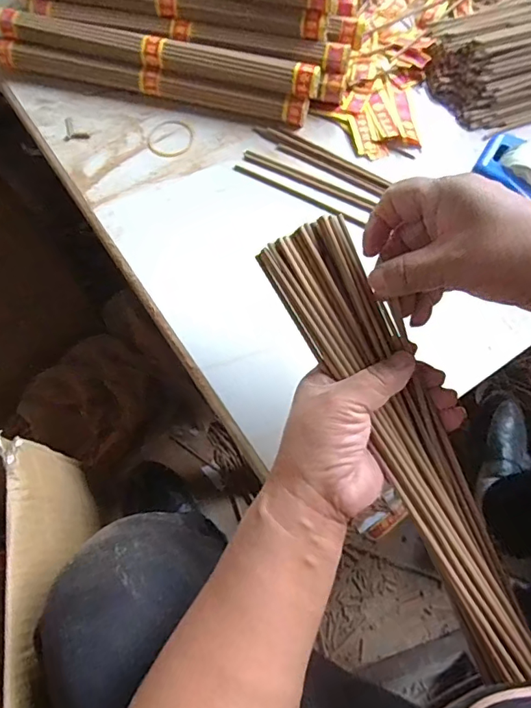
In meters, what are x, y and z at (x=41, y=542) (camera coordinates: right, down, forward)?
(-0.173, 0.145, 0.381)

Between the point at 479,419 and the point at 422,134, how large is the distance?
41.9 cm

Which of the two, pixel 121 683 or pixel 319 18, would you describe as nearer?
pixel 121 683

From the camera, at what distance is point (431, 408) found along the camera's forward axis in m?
0.295

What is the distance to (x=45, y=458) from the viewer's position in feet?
1.377

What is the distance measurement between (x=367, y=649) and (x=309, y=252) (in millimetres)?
620

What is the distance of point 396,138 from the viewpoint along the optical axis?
465mm

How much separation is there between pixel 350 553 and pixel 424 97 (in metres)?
0.607

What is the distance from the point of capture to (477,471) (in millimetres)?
703

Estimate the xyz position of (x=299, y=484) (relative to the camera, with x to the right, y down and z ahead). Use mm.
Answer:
(19, 72, 271)

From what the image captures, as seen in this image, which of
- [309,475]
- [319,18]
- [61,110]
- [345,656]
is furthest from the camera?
[345,656]

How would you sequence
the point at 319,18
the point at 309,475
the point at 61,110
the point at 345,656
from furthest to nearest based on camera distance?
the point at 345,656
the point at 61,110
the point at 319,18
the point at 309,475

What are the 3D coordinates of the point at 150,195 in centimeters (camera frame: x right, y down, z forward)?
(-10.5, -14.5, 45.2)

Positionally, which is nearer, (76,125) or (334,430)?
(334,430)

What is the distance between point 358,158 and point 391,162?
0.032 metres

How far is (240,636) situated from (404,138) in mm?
430

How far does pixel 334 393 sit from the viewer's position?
0.916ft

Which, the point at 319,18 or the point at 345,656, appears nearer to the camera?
the point at 319,18

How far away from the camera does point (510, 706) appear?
0.699 ft

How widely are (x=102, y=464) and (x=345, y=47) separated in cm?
61.7

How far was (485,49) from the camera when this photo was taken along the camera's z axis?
0.466 m

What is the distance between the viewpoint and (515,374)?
80.3cm

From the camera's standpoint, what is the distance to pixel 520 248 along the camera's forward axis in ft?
0.764
